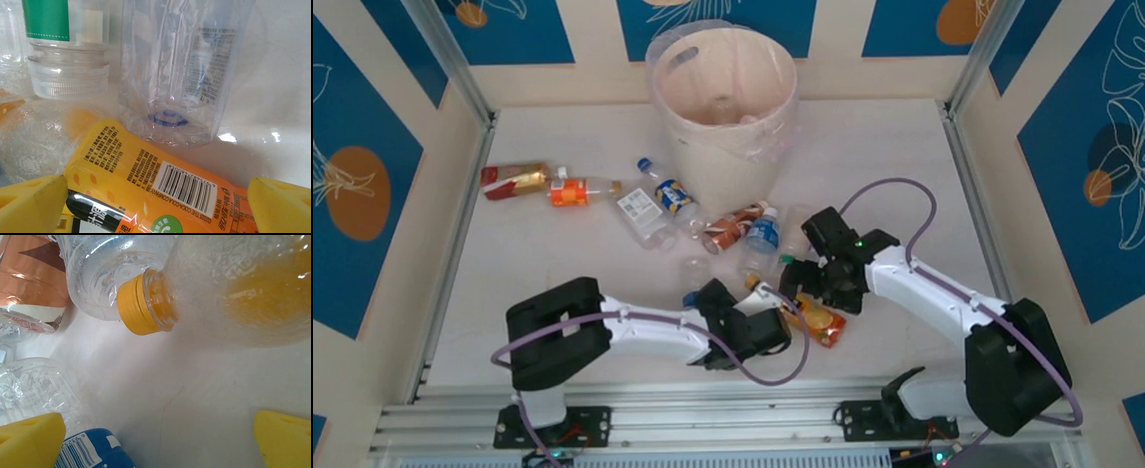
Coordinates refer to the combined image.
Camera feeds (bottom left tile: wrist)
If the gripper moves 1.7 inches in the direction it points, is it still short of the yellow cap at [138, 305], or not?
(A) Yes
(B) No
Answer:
B
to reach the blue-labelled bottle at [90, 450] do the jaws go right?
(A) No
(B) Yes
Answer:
A
